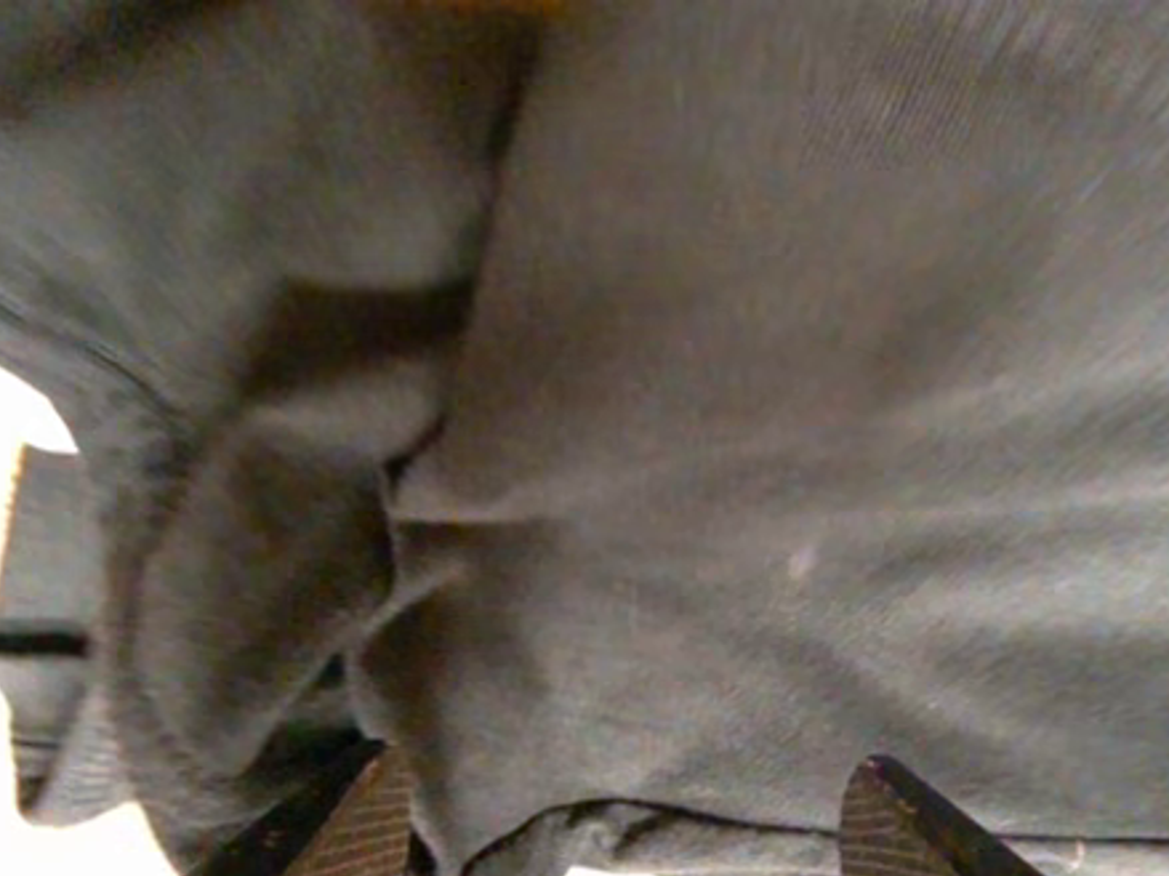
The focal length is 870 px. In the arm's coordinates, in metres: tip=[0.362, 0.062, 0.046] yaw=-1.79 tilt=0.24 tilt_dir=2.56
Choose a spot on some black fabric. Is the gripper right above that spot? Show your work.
Black fabric: at (792, 384)
Spot straight below the gripper: (655, 479)
Gap right in the image ≈ 0.019 m
Gap up in the image ≈ 0.019 m
Image right, in the arm's axes = (cos(yaw), sin(yaw)) = (cos(-1.79), sin(-1.79)) = (-0.217, -0.976)
Image up, in the arm's axes = (-sin(yaw), cos(yaw)) = (0.976, -0.217)
Move = gap right × image right + gap up × image up = 0.019 × (-0.217, -0.976) + 0.019 × (0.976, -0.217) = (0.014, -0.023) m
Goal = tip + move = (0.362, 0.062) + (0.014, -0.023) = (0.376, 0.039) m
Distance to move = √(0.014² + (-0.023)²) = 0.027 m
Lined up (within 0.02 m)? 0.027 ≥ 0.02, so no
